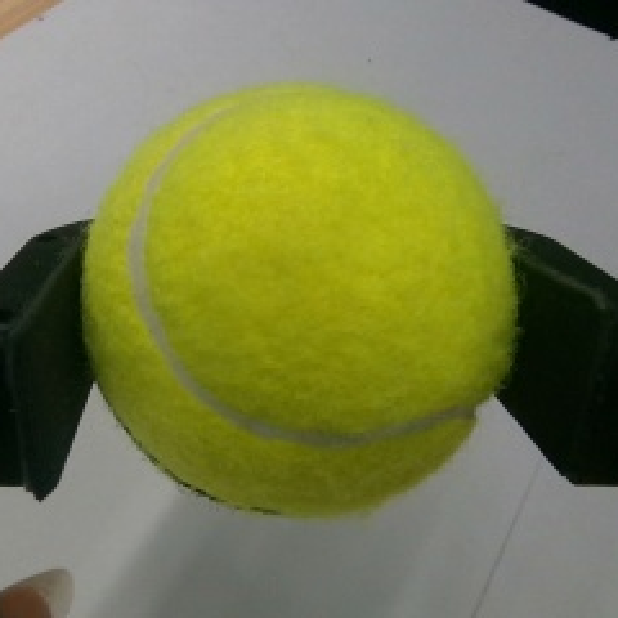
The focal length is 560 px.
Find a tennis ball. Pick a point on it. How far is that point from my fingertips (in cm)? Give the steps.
Where the fingertips would meet: at (273, 284), depth ≈ 10.8 cm
Tennis ball: at (297, 297), depth ≈ 7.7 cm
Forward = object depth − fingertip depth = 7.7 − 10.8 = -3.1 cm
Right of the fingertips ≈ 0.2 cm
Down from the fingertips ≈ 0.3 cm
Distance = √(forward² + right² + down²) = √((-3.1)² + 0.2² + 0.3²) = 3.1 cm
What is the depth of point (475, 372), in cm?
8.4
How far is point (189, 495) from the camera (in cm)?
17.2
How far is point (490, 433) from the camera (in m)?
0.191
